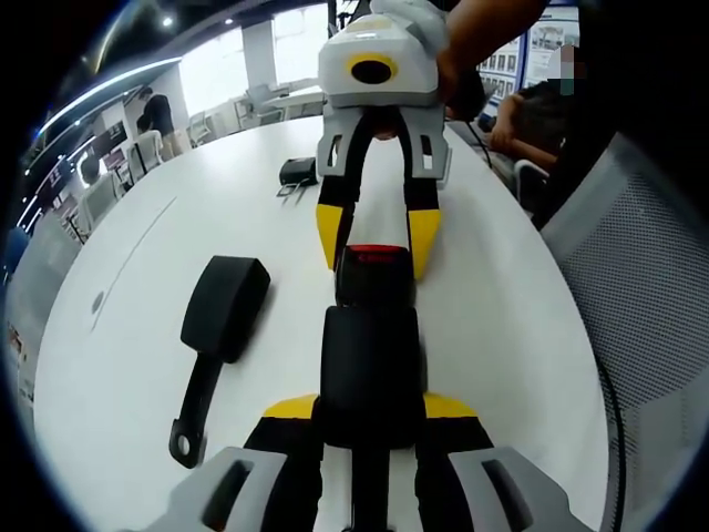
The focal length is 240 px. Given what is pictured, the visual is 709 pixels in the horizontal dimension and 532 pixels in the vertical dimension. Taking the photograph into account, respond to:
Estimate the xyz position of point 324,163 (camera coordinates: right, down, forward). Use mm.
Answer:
(-31, -90, 156)

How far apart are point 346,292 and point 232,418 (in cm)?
11.2

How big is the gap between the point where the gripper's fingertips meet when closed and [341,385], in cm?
2.7

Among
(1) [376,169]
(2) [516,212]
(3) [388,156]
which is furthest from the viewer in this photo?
(3) [388,156]

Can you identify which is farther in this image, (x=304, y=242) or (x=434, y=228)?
(x=304, y=242)

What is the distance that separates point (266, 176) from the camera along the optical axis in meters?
0.303

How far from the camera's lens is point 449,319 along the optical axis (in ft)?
0.497

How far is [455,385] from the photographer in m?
0.124

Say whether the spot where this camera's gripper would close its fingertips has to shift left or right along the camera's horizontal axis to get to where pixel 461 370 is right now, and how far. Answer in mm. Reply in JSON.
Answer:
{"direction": "right", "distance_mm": 55}

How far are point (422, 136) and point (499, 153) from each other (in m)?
0.833

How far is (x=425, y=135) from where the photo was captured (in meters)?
0.138

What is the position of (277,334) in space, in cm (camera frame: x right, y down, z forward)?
(-6.0, 3.4, 14.9)

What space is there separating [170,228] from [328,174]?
27.5 cm

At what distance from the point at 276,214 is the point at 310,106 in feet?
8.027

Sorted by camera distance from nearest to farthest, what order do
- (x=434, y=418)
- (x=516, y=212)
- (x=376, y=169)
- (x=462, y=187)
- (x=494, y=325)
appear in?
(x=434, y=418) < (x=494, y=325) < (x=516, y=212) < (x=462, y=187) < (x=376, y=169)

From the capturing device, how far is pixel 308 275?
180 mm

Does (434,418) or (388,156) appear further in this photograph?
(388,156)

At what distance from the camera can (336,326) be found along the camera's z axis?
0.365 ft

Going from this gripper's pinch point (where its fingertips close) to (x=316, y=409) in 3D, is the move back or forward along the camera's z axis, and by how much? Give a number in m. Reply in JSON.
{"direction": "back", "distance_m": 0.025}

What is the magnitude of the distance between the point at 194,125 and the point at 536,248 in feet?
14.822

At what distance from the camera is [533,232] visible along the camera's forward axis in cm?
20.8

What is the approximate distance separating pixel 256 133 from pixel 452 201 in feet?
1.978

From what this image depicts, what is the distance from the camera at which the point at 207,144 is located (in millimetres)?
571

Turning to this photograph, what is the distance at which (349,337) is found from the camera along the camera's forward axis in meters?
0.108

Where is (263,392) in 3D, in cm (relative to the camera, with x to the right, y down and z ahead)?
(-6.3, 6.7, 12.4)

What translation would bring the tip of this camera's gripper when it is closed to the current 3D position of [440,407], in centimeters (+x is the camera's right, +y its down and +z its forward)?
(2.8, -0.6, -2.9)

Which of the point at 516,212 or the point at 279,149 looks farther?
the point at 279,149
